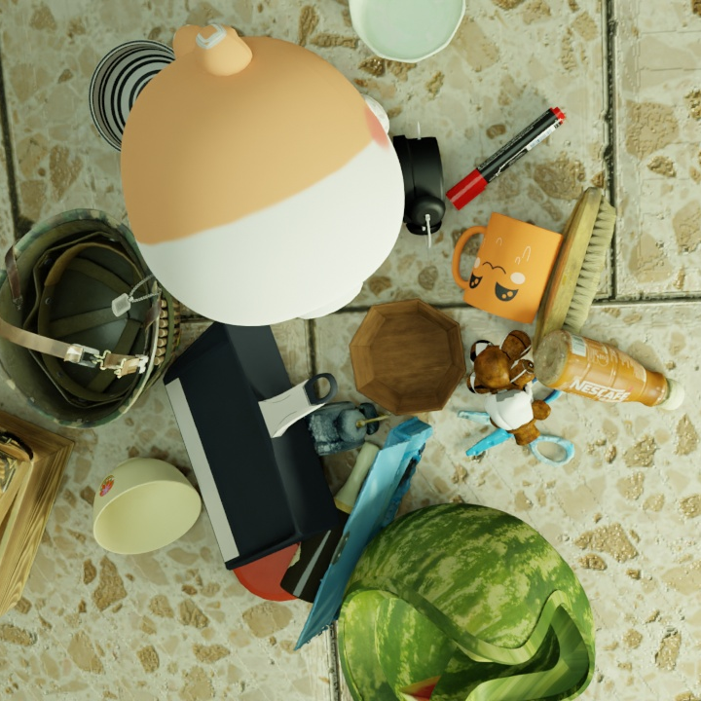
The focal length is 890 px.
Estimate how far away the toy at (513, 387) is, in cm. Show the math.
Opposite edges: (493, 344), (522, 446)
Physical span across the line of sight ≈ 11.2 cm
Apparent span = √((522 - 493)² + (446 - 344)²) = 106 px
Depth = focal length × physical span / apparent span = 890 × 11.2 / 106 = 94.0 cm
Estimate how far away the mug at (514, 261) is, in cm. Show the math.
Opposite edges: (454, 249), (547, 280)
Physical span across the line of sight ≈ 10.2 cm
Apparent span = √((547 - 454)² + (280 - 249)²) = 98 px
Depth = focal length × physical span / apparent span = 890 × 10.2 / 98 = 92.6 cm
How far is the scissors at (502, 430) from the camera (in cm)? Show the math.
Opposite edges: (465, 453), (574, 446)
Physical span across the line of sight ≈ 12.0 cm
Apparent span = √((574 - 465)² + (453 - 446)²) = 109 px
Depth = focal length × physical span / apparent span = 890 × 12.0 / 109 = 98.0 cm
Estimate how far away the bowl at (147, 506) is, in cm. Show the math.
Opposite edges: (93, 506), (201, 506)
Physical span across the line of sight ≈ 12.2 cm
Apparent span = 201 - 93 = 108 px
Depth = focal length × physical span / apparent span = 890 × 12.2 / 108 = 100.5 cm
